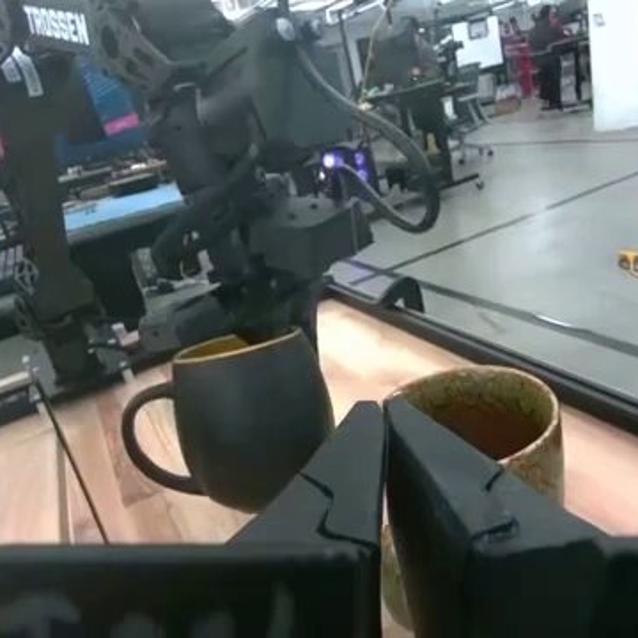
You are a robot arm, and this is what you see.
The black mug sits 23.5 cm from the gripper's fingertips.
